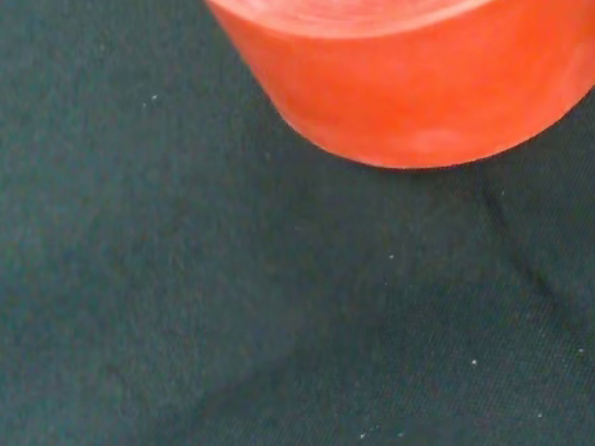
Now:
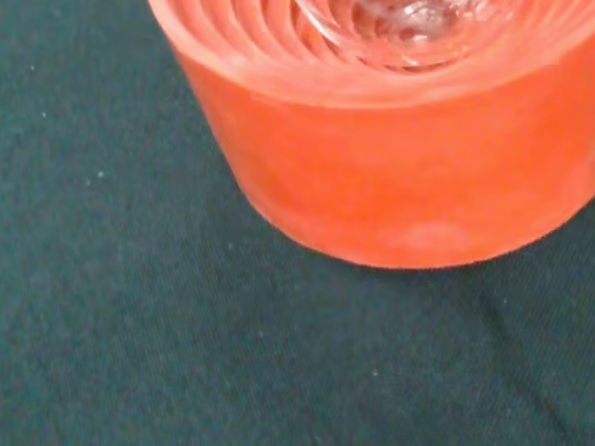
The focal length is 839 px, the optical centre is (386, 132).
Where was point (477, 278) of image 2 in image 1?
[479, 173]
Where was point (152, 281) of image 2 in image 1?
[203, 187]
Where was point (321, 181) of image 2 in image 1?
[332, 98]
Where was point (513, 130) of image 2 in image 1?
[491, 46]
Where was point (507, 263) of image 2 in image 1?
[506, 159]
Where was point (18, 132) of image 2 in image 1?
[82, 64]
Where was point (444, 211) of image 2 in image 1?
[441, 118]
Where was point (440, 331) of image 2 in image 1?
[447, 219]
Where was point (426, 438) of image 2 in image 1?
[435, 308]
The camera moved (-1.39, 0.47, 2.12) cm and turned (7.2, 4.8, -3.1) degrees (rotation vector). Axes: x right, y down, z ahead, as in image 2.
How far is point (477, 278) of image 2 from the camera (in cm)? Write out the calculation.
Match in image 1: (479, 173)
Lens distortion: small
With the camera's turn undone = (479, 173) rotated by (-7.2, -4.8, 3.1) degrees = (404, 283)
Parallax in x = 404 - 477 = -73 px
Pixels from centre = 404 - 386 = 18 px
Depth = (focal length · move right - pixels from centre · move ahead) / parallax = (839 · (-1.39) - 18 · 2.12) / (-73) = (-1166.21 - 38.16) / (-73) = -1204.37 / (-73) = 16.5 cm
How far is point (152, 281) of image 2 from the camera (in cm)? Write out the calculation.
Match in image 1: (203, 187)
Lens distortion: small
With the camera's turn undone = (203, 187) rotated by (-7.2, -4.8, 3.1) degrees = (118, 284)
Parallax in x = 118 - 152 = -34 px
Pixels from centre = 118 - 386 = -268 px
Depth = (focal length · move right - pixels from centre · move ahead) / parallax = (839 · (-1.39) - (-268) · 2.12) / (-34) = (-1166.21 - (-568.16)) / (-34) = -598.05 / (-34) = 17.6 cm
